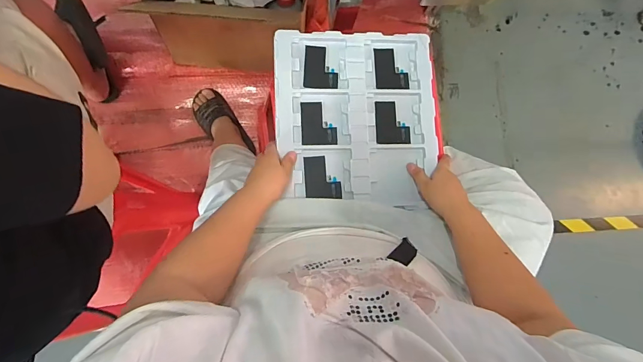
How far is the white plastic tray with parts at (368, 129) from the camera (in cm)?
62.3
